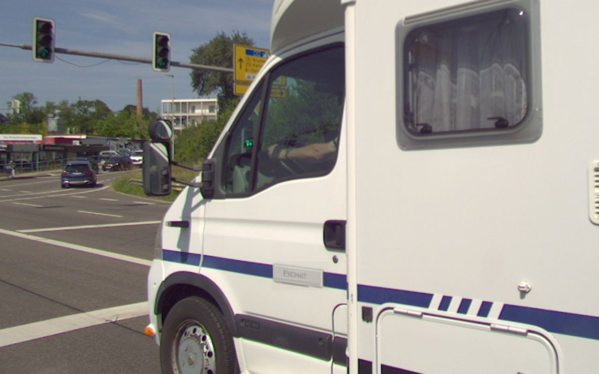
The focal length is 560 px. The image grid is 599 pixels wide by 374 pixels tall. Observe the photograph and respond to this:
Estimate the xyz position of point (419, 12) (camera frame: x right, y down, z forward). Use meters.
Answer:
(0.43, -0.60, 1.94)

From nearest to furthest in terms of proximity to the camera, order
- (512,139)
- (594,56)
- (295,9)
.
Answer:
(594,56)
(512,139)
(295,9)

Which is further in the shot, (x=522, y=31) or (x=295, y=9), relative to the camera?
(x=295, y=9)

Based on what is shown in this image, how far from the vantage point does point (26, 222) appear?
1611 centimetres

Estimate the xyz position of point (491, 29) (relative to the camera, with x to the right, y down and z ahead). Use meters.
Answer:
(0.70, -0.56, 1.97)

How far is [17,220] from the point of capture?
1667 centimetres

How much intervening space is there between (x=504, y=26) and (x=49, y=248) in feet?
33.5

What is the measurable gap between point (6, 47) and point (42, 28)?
1.19m

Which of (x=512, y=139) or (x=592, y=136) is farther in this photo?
(x=512, y=139)

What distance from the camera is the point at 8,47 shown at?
1833cm

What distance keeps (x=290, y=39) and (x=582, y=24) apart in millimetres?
1609

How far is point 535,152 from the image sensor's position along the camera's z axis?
1.68 meters

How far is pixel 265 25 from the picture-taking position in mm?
2887

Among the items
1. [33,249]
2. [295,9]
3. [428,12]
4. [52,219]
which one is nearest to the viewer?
[428,12]

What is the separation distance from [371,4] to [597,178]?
1.35m

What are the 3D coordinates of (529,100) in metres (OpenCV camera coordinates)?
(0.72, -0.26, 1.67)

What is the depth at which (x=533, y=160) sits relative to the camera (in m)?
1.69

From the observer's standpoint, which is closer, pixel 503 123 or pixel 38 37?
pixel 503 123

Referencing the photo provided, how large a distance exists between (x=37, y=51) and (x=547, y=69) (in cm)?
1934

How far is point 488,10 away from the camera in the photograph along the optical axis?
190 centimetres

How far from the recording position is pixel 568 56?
5.34 ft

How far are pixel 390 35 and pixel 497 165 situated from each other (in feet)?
1.99

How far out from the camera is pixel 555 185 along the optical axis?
5.58ft
